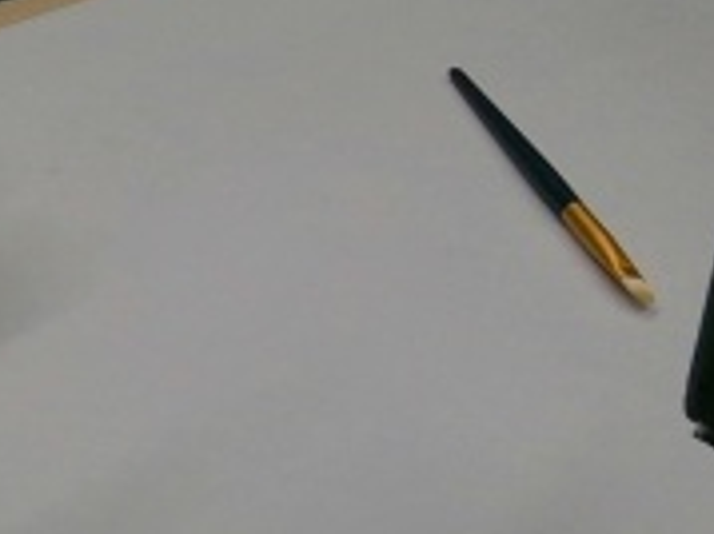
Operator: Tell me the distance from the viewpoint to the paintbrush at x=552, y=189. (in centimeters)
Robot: 28 cm.
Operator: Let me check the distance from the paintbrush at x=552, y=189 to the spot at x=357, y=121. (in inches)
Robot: 3 in.
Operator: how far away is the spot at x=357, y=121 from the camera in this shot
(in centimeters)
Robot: 33 cm.
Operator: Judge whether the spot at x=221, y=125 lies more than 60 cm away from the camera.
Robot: Nope.
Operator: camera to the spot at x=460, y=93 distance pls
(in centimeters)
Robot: 35 cm.
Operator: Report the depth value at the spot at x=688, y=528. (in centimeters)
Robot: 19 cm.
